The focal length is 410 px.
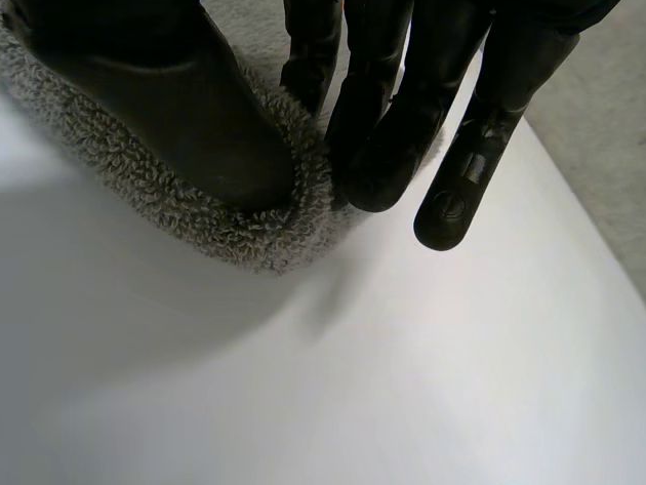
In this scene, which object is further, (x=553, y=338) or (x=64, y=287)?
(x=553, y=338)

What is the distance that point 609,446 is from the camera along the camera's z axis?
32.7 cm

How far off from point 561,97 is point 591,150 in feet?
0.285

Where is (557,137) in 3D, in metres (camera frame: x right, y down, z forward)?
(0.349, -0.156, 0.598)

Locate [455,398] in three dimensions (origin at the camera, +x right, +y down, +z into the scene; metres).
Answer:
(0.074, 0.087, 0.226)

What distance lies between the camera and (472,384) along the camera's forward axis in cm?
23.7

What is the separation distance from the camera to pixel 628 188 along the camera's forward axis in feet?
1.857

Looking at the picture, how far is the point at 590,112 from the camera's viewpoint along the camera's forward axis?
564 mm

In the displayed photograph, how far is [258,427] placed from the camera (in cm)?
15.9

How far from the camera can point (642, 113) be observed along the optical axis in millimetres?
532

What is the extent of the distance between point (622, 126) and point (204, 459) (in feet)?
2.139

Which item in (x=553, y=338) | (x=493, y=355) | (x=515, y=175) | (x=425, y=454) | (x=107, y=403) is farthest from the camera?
(x=515, y=175)

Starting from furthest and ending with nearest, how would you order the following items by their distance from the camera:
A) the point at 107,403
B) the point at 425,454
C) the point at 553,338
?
the point at 553,338, the point at 425,454, the point at 107,403

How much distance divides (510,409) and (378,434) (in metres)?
0.112

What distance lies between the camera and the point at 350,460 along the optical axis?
177 mm

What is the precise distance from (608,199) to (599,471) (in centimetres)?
42.1

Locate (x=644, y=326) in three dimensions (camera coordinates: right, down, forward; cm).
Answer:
(42.4, 11.1, 53.1)

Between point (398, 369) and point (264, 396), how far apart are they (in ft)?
0.250

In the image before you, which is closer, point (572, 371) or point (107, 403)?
point (107, 403)

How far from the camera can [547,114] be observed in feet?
1.955

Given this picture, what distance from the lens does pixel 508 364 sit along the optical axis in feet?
0.875

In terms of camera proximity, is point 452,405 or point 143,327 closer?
point 143,327

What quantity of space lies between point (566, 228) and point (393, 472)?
0.415 meters
